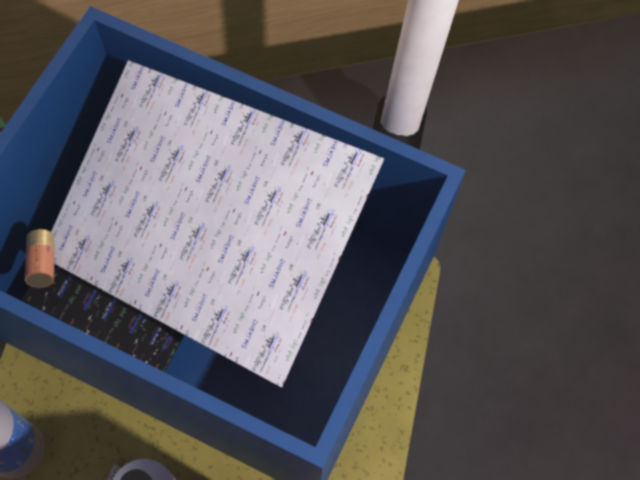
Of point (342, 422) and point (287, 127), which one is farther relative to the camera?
point (287, 127)

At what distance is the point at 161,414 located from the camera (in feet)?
3.090

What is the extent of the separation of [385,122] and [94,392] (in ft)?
1.376

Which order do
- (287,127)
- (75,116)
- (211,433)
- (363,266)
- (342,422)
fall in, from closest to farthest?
(342,422), (287,127), (211,433), (75,116), (363,266)

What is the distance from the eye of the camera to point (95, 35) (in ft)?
3.074

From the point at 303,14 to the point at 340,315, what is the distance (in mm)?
549

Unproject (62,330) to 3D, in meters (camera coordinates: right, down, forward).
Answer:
(-0.219, 0.077, 0.803)

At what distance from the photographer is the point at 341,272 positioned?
105.9 cm

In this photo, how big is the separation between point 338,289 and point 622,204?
350 mm

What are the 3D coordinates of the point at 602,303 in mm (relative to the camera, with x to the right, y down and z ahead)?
(316, 71, 1057)

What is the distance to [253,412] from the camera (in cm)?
99.8

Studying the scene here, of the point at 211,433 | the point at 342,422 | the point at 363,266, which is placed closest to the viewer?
the point at 342,422

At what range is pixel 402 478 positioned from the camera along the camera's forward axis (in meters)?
0.978

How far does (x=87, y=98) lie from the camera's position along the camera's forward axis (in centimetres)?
98.0

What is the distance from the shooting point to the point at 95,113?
1014 mm

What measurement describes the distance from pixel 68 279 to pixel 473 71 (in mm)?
552

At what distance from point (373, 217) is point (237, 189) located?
22.1 cm

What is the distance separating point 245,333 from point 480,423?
1.054 ft

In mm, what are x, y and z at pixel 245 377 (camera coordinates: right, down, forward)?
(-80, 147, 1012)

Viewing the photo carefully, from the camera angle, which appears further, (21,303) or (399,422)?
(399,422)

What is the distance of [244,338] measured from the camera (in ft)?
2.677

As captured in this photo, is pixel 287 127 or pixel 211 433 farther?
pixel 211 433

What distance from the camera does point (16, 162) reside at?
0.898 meters
